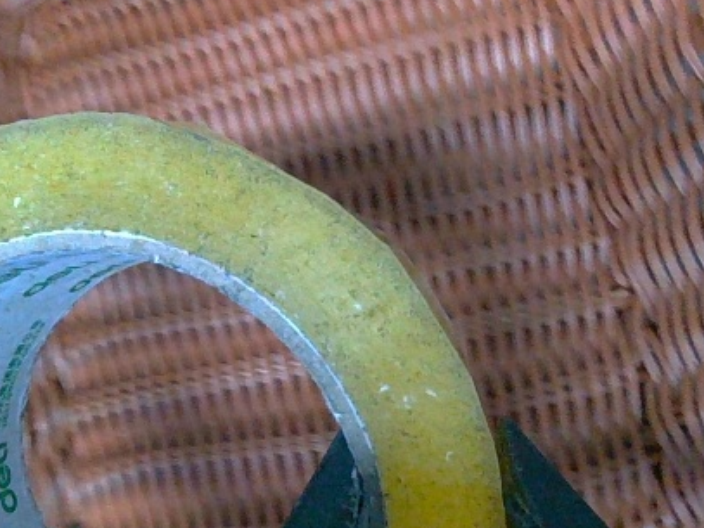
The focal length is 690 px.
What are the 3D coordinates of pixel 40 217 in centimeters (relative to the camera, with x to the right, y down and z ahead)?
(-3.9, -0.6, 8.6)

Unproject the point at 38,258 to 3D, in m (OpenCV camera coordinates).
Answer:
(-0.043, -0.001, 0.093)

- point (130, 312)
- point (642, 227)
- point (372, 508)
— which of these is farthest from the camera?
point (130, 312)

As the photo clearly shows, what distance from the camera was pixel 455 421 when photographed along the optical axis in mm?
84

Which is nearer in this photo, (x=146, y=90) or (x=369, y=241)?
(x=369, y=241)

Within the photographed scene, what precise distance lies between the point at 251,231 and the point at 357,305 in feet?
0.05

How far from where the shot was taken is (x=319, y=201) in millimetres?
87

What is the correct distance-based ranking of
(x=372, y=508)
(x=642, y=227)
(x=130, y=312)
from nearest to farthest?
(x=372, y=508) → (x=642, y=227) → (x=130, y=312)

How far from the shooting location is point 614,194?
0.19m

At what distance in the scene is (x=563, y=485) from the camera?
83mm

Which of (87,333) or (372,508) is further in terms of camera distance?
(87,333)

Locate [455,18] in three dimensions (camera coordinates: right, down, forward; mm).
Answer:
(32, -76, 214)

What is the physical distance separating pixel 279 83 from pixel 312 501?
161mm

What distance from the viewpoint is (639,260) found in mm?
188

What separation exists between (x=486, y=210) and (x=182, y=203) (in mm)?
133

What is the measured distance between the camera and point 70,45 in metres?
0.23

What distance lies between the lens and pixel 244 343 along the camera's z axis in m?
0.20

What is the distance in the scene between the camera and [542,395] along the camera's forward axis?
0.19 metres

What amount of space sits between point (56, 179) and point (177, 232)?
0.055 ft

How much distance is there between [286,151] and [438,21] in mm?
62

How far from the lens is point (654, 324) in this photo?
18.9cm

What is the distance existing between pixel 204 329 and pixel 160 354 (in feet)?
0.05
